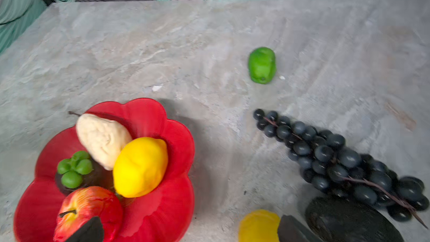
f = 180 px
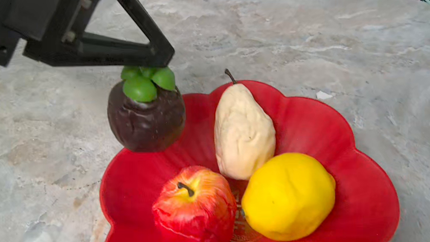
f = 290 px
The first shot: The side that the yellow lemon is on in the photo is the left.
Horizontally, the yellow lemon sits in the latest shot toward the right.
